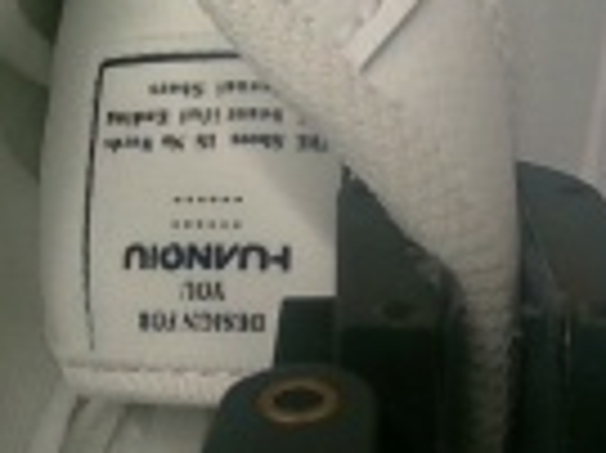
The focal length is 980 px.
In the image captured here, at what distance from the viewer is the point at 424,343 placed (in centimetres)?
7.8

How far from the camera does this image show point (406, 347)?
7.8cm

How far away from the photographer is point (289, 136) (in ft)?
0.427

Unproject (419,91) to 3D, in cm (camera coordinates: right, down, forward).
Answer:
(1.1, -1.3, 9.3)

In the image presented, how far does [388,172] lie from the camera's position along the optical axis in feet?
0.304

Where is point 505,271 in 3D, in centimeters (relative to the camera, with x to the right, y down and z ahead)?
(1.9, 0.4, 9.2)

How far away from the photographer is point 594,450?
0.075 metres

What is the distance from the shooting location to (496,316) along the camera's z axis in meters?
0.092

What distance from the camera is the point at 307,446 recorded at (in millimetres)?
67

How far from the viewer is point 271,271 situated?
12.6 cm

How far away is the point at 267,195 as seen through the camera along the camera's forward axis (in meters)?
0.129

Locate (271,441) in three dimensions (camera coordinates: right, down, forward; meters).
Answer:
(-0.002, 0.015, 0.067)
